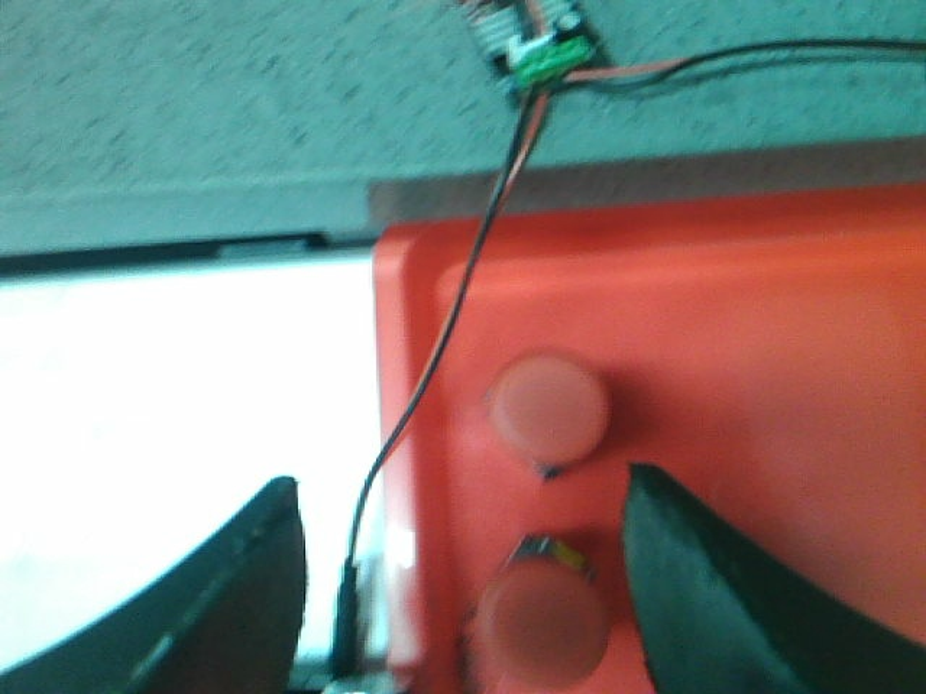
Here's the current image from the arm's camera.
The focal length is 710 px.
Prompt: How far off are the gripper fingertips from the red plastic tray at (750, 326)?
Options: 15 cm | 22 cm
Response: 22 cm

